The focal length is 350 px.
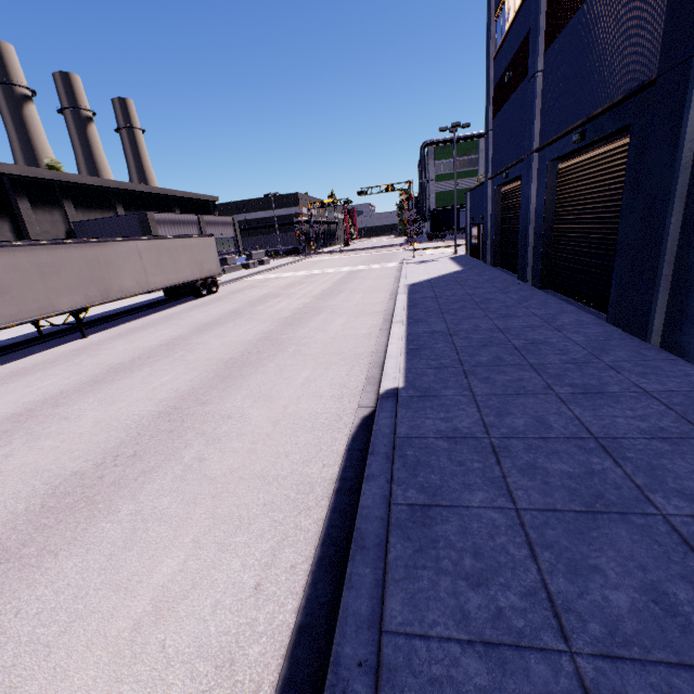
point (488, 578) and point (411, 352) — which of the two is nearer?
point (488, 578)

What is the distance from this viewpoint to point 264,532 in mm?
3836

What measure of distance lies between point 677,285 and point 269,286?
22.3m

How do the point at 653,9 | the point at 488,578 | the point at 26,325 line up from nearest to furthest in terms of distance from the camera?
the point at 488,578 → the point at 653,9 → the point at 26,325

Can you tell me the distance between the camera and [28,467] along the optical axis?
5.62 m

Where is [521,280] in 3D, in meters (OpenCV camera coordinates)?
(7.56, -2.90, 15.07)

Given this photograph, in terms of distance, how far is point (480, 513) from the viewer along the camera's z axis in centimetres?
344

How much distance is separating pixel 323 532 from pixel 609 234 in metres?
10.3

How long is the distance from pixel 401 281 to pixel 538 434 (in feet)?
48.8

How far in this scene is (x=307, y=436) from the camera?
18.4 ft

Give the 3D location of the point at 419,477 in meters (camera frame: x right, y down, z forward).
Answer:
(0.84, 1.51, 4.02)

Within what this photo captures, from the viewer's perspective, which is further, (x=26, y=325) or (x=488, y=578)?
(x=26, y=325)

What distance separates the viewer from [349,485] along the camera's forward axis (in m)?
4.31

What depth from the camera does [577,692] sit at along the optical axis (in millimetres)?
2090

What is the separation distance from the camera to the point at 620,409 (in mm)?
4906

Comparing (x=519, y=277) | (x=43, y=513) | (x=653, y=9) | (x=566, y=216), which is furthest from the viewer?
(x=519, y=277)

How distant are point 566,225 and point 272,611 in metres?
13.4

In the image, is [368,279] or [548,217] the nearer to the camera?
[548,217]

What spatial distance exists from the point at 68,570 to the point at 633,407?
7.26m

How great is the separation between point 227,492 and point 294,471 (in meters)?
0.90

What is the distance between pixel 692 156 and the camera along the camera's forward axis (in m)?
5.98

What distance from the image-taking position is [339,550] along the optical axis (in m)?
3.44

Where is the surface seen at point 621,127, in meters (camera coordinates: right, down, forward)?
(6.28, -5.01, 7.92)
